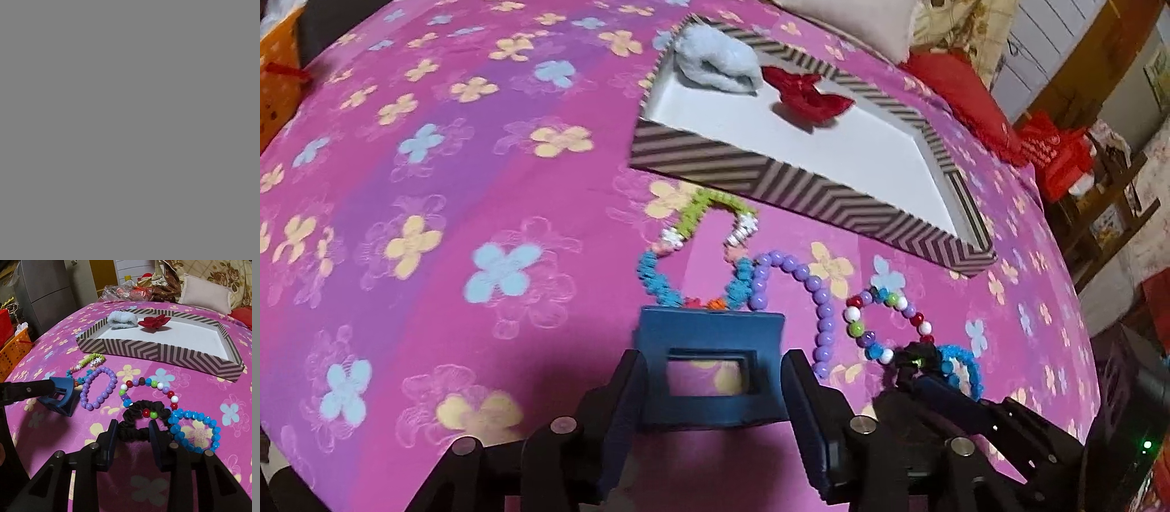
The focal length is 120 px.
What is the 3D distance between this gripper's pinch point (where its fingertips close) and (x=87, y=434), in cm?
5.8

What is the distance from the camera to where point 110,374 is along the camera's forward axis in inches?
7.42

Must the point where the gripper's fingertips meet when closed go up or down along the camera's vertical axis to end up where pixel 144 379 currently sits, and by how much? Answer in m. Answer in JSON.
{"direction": "up", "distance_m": 0.053}

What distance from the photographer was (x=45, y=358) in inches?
12.31

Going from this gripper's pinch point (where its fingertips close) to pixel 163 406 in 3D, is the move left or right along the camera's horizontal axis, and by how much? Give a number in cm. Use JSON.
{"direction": "right", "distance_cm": 3.4}

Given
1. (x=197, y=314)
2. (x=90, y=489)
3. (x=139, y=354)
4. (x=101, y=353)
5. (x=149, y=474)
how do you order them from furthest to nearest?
(x=197, y=314) > (x=101, y=353) > (x=139, y=354) > (x=149, y=474) > (x=90, y=489)

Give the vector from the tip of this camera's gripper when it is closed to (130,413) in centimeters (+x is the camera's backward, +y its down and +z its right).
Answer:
(0.1, -1.4, -0.3)

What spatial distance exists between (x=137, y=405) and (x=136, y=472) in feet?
0.247

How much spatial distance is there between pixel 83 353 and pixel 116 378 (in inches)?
5.22

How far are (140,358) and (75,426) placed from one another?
0.510 feet

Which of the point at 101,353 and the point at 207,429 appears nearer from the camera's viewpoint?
the point at 207,429

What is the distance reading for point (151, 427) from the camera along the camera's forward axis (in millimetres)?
104

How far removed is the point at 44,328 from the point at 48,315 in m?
0.150

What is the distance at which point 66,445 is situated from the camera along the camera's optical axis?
0.412 ft

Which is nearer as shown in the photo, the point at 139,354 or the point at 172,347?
the point at 172,347

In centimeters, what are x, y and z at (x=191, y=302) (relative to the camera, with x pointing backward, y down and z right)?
(-59.6, -60.5, 44.8)

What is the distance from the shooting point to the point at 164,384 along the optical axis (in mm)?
163

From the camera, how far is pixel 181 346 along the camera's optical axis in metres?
0.218

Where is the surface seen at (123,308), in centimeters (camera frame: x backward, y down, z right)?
(-53.3, -41.6, -1.7)

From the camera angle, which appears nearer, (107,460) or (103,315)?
(107,460)

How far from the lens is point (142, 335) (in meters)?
0.270

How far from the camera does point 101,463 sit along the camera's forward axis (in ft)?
0.204

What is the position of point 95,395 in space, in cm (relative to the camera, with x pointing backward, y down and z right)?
(-17.2, 1.4, -4.6)

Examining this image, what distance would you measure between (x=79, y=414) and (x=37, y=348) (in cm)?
47.8

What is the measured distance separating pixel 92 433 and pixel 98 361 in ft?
0.422

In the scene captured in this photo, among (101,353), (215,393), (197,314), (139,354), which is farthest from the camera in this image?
(197,314)

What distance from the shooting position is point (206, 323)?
10.23 inches
